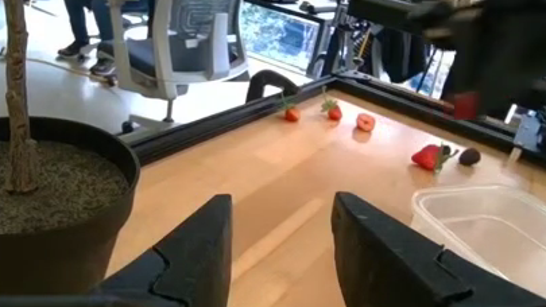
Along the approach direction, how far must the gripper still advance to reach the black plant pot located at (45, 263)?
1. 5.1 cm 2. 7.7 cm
2
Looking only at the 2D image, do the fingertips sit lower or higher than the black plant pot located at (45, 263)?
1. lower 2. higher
2
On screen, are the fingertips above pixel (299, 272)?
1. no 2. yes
2
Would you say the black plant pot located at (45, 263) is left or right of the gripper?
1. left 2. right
1
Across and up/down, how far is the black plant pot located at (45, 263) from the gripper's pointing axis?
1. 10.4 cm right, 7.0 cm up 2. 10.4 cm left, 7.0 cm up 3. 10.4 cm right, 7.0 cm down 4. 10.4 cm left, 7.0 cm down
4
